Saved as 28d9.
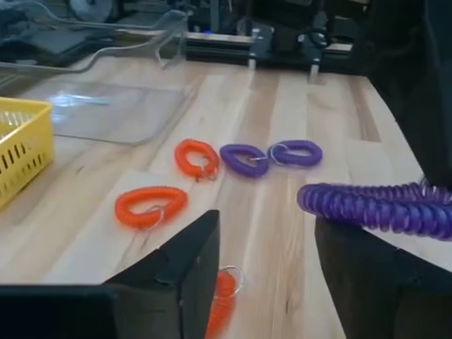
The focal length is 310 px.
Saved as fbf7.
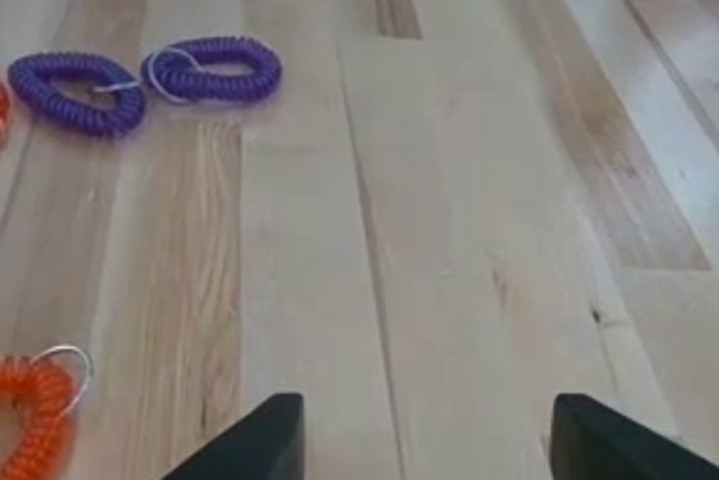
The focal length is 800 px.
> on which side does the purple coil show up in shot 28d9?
right
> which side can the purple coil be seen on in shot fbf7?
left
